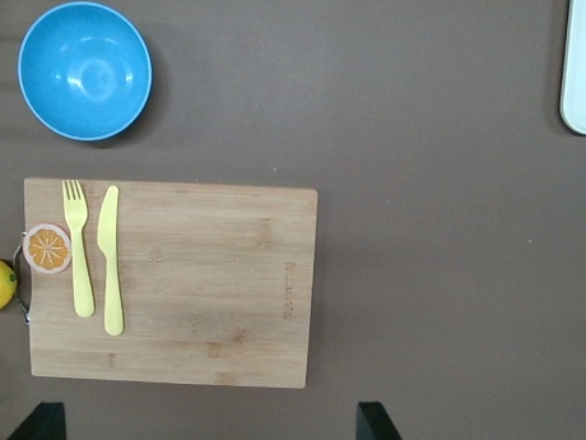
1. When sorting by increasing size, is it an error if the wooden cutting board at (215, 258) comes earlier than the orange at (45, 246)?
Yes.
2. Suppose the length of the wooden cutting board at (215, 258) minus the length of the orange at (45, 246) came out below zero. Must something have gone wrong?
Yes.
